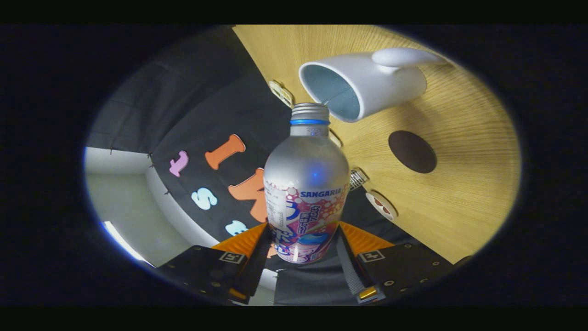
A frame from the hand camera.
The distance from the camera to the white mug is 67 mm.
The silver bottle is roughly 59 mm across.
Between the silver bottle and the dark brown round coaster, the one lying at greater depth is the dark brown round coaster.
